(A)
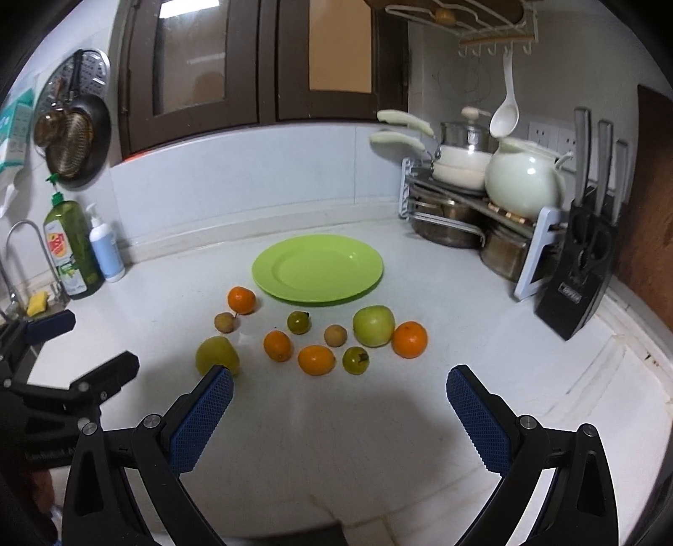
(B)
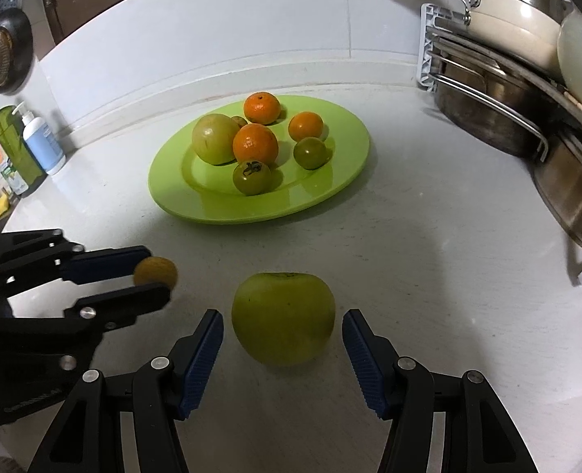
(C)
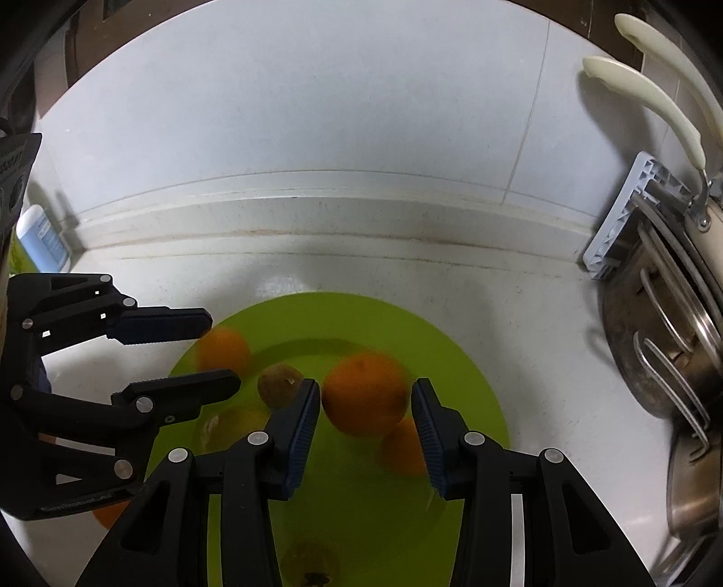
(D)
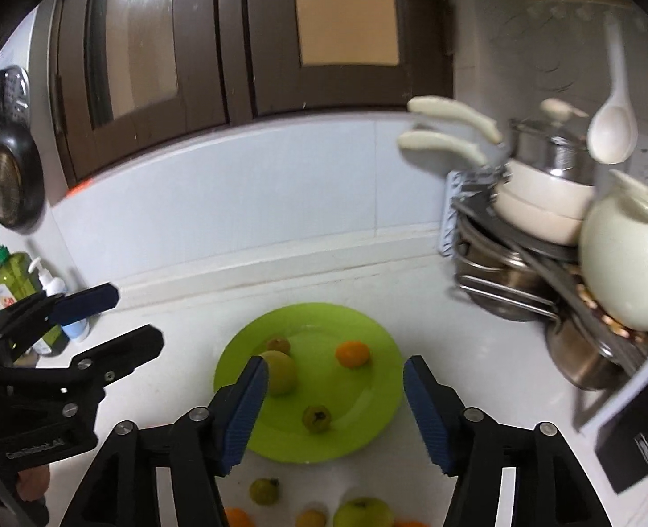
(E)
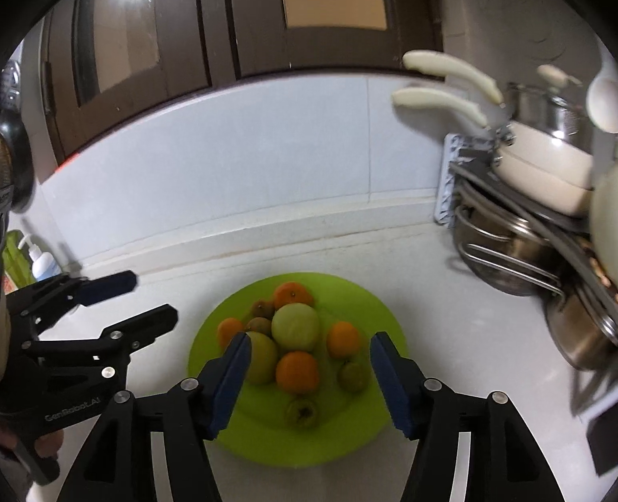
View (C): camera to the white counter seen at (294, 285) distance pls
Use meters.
From the look of it, the white counter seen at (294, 285) is 0.228 m from the camera.

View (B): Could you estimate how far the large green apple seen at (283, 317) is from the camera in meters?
The large green apple seen at (283, 317) has a depth from the camera of 0.099 m.

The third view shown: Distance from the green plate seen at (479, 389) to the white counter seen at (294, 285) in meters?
The green plate seen at (479, 389) lies at a distance from the white counter seen at (294, 285) of about 0.163 m.

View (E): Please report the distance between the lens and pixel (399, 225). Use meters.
Looking through the camera, pixel (399, 225) is about 0.404 m away.

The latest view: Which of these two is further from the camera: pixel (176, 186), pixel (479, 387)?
Given pixel (176, 186) and pixel (479, 387), the farther one from the lens is pixel (176, 186).

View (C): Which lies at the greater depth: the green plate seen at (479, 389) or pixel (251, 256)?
Of the green plate seen at (479, 389) and pixel (251, 256), the one farther from the camera is pixel (251, 256).

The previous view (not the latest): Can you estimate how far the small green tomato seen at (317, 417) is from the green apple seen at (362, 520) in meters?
A string stretched from the green apple seen at (362, 520) to the small green tomato seen at (317, 417) would measure 0.111 m.

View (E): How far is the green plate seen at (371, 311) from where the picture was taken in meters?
The distance from the camera to the green plate seen at (371, 311) is 0.253 m.

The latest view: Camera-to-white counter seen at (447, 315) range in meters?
From the look of it, the white counter seen at (447, 315) is 0.254 m from the camera.

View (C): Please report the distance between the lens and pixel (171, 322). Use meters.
The distance between the camera and pixel (171, 322) comes out to 0.116 m.

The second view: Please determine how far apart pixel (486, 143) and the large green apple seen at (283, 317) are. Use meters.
Measured in 3D, the distance from pixel (486, 143) to the large green apple seen at (283, 317) is 0.340 m.

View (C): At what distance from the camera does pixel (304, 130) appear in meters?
Pixel (304, 130) sits 0.195 m from the camera.

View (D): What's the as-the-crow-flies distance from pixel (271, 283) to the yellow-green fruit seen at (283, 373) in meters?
Between pixel (271, 283) and the yellow-green fruit seen at (283, 373), the distance is 0.218 m.

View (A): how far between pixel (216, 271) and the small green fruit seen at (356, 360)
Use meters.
The 3D distance between pixel (216, 271) and the small green fruit seen at (356, 360) comes to 0.334 m.

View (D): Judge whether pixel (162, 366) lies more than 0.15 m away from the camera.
yes

